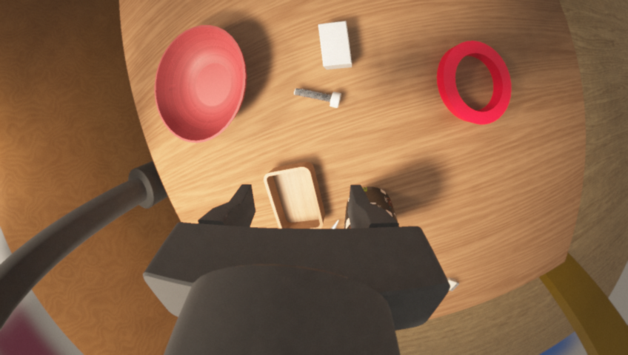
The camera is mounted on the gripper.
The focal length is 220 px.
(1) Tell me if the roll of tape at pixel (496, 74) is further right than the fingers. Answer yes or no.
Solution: yes
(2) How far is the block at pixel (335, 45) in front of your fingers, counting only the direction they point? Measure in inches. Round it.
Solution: approx. 6 in
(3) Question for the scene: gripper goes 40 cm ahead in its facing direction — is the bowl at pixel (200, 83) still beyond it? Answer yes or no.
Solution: no
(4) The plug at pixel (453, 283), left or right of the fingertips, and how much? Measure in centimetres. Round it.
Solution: right 26 cm
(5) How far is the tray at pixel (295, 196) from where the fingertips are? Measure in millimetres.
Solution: approx. 181 mm
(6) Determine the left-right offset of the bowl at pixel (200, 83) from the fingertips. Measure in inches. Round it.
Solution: left 7 in
